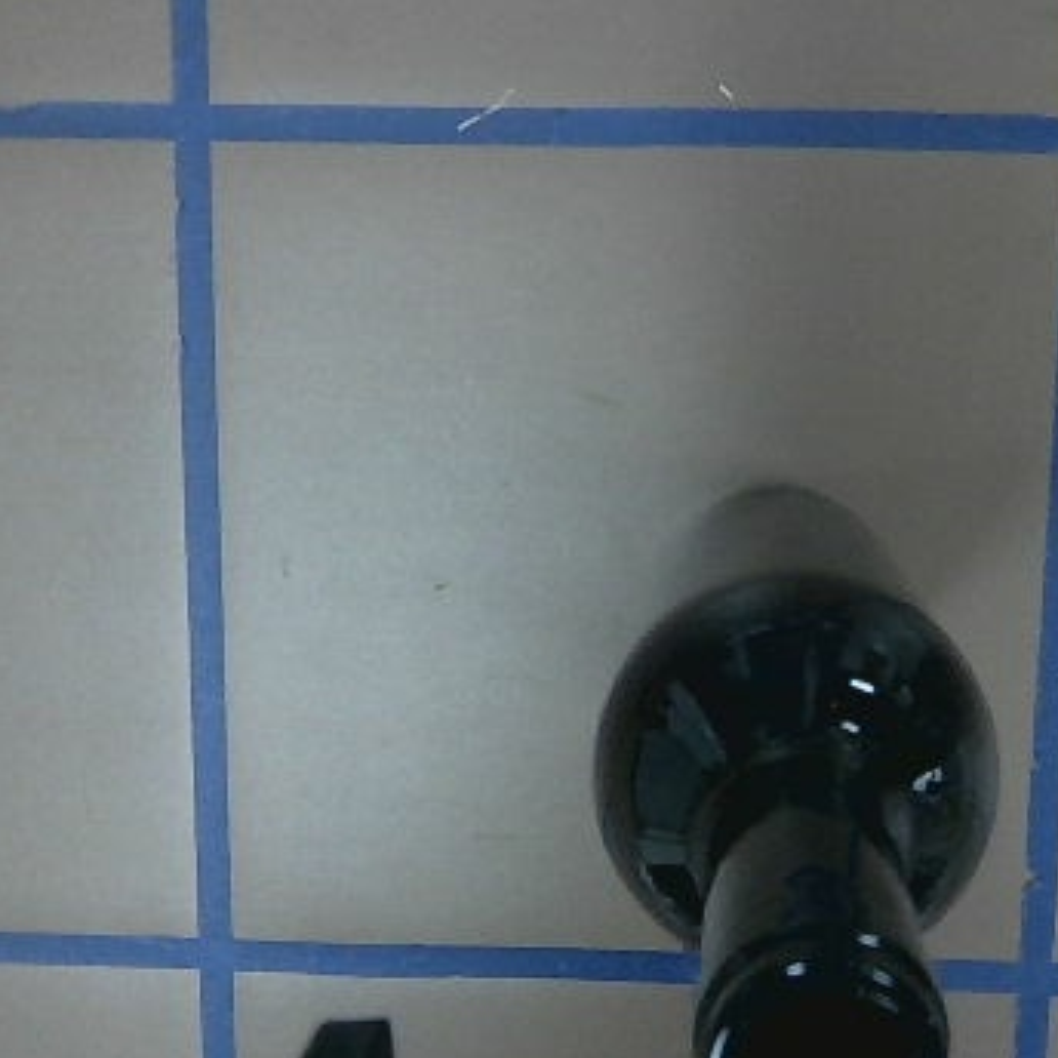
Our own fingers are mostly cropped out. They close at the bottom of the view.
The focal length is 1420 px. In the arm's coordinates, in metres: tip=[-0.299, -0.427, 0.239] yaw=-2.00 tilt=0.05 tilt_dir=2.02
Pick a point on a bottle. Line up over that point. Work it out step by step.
Bottle: pixel (795, 733)
Spot straight below the gripper: (819, 1047)
Gap right in the picture ≈ -0.001 m
Gap up in the picture ≈ 0.016 m
Picture right, in the arm's axes = (cos(yaw), sin(yaw)) = (cos(-2.00), sin(-2.00)) = (-0.416, -0.909)
Picture up, in the arm's axes = (-sin(yaw), cos(yaw)) = (0.909, -0.416)
Move = gap right × picture right + gap up × picture up = -0.001 × (-0.416, -0.909) + 0.016 × (0.909, -0.416) = (0.015, -0.006) m
Goal = tip + move = (-0.299, -0.427) + (0.015, -0.006) = (-0.284, -0.433) m
Distance to move = √(0.015² + (-0.006)²) = 0.016 m
Lined up already (within 0.02 m)? 0.016 < 0.02, so yes
